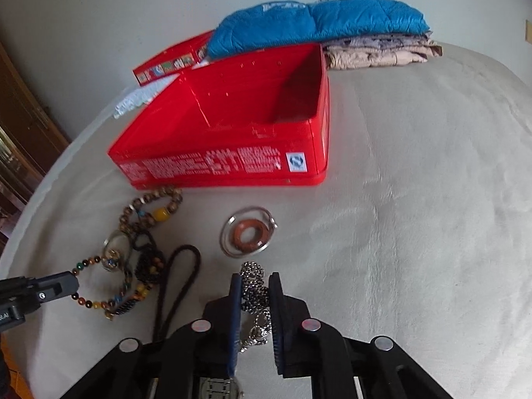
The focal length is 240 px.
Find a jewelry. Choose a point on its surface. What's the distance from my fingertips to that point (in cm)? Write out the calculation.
Where the fingertips would meet: at (256, 284), depth ≈ 12.9 cm
Jewelry: at (257, 218), depth ≈ 20.8 cm
Forward = object depth - fingertip depth = 20.8 - 12.9 = 7.9 cm
Right of the fingertips ≈ 0.2 cm
Down from the fingertips ≈ -3.7 cm
Distance = sqrt(forward^2 + right^2 + down^2) = sqrt(7.9^2 + 0.2^2 + (-3.7)^2) = 8.7 cm
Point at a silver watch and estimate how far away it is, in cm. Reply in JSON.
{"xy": [221, 396], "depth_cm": 12.6}
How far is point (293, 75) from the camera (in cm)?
33.0
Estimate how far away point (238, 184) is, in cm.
23.5
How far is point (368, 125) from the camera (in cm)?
23.8
